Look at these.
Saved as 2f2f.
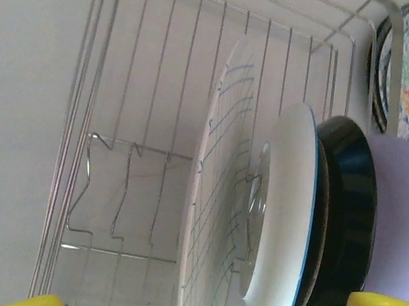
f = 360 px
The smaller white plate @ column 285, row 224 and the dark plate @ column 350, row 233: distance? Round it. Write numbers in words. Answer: Five centimetres
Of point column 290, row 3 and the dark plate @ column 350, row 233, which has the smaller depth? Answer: The dark plate @ column 350, row 233
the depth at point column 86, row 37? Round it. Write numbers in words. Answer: Thirty-nine centimetres
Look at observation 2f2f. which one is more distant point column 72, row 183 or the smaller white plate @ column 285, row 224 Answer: Point column 72, row 183
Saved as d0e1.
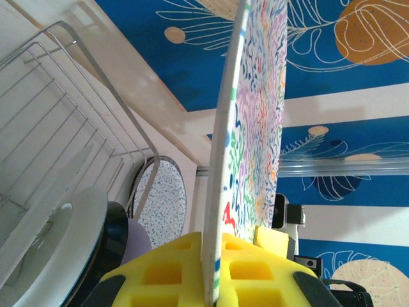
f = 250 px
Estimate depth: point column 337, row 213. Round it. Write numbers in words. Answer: Eighty centimetres
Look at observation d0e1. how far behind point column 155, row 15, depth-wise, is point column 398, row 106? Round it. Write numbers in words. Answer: Fourteen centimetres
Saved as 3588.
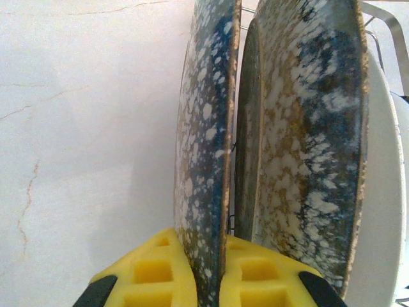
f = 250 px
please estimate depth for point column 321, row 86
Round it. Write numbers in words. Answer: Nine centimetres
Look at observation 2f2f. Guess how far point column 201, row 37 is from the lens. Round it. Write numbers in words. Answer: Forty-two centimetres
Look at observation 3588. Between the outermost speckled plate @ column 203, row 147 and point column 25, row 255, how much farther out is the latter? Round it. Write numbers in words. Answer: Eighteen centimetres
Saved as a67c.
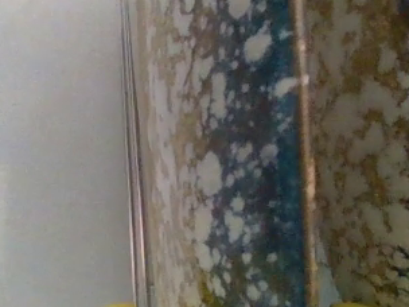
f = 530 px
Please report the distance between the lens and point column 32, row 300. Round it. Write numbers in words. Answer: Twenty-eight centimetres
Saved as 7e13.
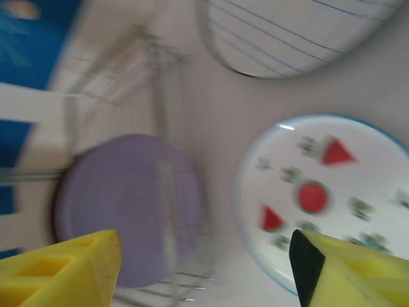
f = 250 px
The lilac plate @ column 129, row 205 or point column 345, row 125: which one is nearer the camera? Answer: Point column 345, row 125
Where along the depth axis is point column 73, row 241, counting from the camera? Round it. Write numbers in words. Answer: Eight centimetres
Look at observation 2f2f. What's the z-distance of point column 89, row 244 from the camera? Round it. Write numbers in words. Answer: Thirty-five centimetres
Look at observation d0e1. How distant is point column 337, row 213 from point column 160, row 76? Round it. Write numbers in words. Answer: Sixty-eight centimetres
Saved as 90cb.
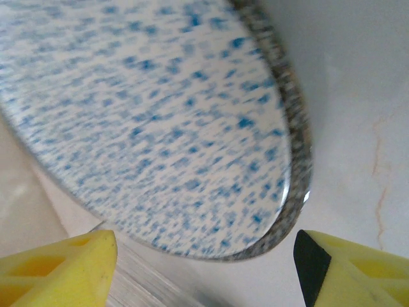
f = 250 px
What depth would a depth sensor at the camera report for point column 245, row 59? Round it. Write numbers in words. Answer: Ten centimetres
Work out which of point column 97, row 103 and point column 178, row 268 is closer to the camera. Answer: Point column 97, row 103
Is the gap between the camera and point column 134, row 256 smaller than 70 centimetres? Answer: Yep
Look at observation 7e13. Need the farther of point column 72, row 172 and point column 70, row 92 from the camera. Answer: Point column 70, row 92
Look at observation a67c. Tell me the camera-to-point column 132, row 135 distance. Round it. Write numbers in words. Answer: Thirty-two centimetres
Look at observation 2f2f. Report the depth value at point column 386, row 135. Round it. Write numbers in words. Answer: Thirty-one centimetres
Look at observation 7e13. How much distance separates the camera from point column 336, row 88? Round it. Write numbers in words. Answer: Twenty-eight centimetres
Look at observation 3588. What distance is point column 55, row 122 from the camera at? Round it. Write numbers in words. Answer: Twenty-nine centimetres
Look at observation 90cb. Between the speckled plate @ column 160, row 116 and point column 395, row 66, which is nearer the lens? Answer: Point column 395, row 66
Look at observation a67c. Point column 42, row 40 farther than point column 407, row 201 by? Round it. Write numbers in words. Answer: Twenty-four centimetres
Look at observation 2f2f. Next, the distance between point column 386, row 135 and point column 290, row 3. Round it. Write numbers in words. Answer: Twenty-five centimetres
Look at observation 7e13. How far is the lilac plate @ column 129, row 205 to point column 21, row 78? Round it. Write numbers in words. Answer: Forty-five centimetres
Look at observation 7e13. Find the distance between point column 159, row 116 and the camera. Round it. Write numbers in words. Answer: Forty-nine centimetres
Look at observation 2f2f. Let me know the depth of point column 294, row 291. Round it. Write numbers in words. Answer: Twenty-one centimetres
